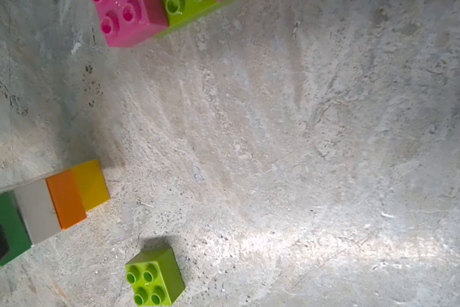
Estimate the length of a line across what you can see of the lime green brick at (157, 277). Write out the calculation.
Real span ≈ 3.6 cm
Endpoints: (131, 286), (179, 271)
Span in the image = √((179 - 131)² + (286 - 271)²) = 50 px
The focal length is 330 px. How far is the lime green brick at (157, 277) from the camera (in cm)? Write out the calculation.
Depth = focal length · real span / span in the image = 330 · 3.6 / 50 = 23.8 cm
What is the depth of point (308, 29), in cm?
16.5
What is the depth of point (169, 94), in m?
0.211
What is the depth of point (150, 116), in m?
0.221
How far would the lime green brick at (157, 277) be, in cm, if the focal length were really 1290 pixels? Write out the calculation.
Depth = focal length · real span / span in the image = 1290 · 3.6 / 50 = 92.9 cm
